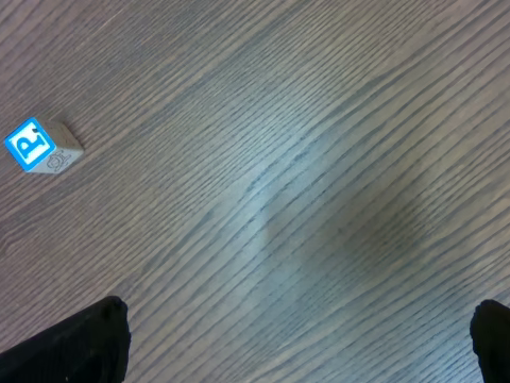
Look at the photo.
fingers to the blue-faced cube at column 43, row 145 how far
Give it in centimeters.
Approximately 25.6 centimetres.
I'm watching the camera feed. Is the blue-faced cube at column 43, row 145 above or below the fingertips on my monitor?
Above.
